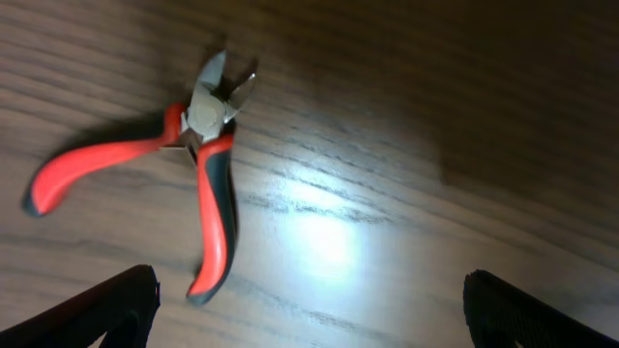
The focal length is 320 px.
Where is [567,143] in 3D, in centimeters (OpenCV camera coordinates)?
(9.7, -1.2, 11.8)

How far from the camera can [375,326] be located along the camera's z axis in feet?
0.519

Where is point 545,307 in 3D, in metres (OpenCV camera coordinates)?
(0.052, 0.030, 0.069)

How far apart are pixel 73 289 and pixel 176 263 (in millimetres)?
59

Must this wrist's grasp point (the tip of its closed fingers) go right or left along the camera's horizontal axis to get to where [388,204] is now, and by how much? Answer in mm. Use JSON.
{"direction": "right", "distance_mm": 33}

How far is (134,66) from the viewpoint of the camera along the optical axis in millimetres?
113

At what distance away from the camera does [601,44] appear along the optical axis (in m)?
0.105

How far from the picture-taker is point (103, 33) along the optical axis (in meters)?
0.109

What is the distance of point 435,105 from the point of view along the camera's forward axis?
4.52 inches

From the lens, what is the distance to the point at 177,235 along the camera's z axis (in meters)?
0.141

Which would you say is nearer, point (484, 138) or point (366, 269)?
point (484, 138)

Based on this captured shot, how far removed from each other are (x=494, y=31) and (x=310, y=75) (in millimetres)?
64

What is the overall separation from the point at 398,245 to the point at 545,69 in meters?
0.086

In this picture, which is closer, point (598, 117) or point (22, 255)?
point (598, 117)

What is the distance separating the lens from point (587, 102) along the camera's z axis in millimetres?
112

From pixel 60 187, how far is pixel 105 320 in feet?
0.264

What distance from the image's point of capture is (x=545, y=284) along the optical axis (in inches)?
5.67

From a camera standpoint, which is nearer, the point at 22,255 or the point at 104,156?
the point at 104,156

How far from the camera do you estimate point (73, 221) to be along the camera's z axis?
0.461ft

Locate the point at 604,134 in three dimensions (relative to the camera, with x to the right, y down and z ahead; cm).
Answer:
(10.9, -1.5, 11.6)

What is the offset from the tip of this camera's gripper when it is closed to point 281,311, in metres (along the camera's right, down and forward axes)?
(-0.014, 0.035, 0.061)

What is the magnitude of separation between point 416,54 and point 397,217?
2.56 inches

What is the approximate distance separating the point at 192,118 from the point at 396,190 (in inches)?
3.31

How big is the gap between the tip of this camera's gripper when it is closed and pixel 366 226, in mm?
48

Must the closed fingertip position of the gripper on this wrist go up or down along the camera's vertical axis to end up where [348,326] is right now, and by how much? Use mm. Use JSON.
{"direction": "down", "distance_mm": 43}
